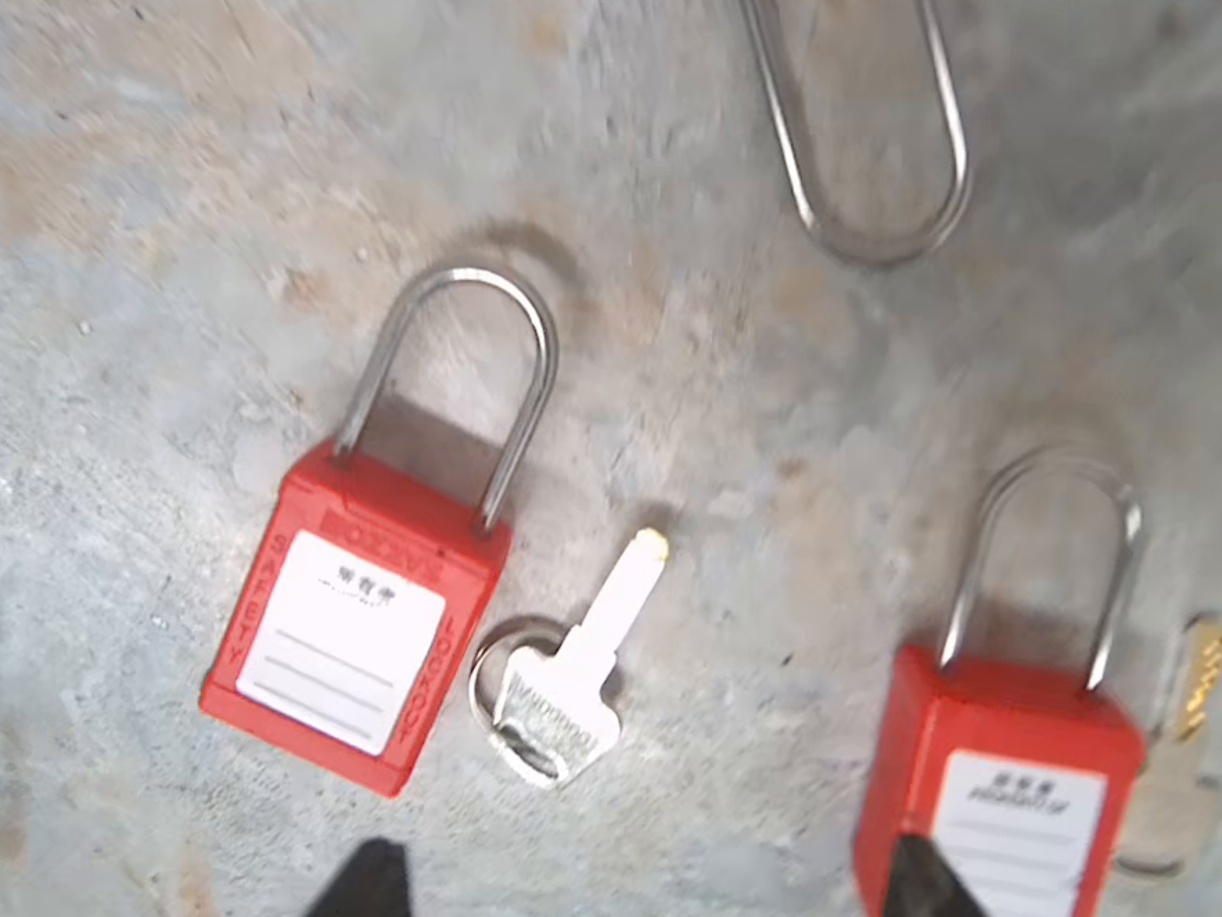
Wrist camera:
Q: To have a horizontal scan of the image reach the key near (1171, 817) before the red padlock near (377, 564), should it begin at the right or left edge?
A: right
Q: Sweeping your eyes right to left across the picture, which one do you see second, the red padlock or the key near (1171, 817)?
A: the red padlock
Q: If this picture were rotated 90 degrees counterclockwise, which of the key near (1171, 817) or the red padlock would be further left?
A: the red padlock
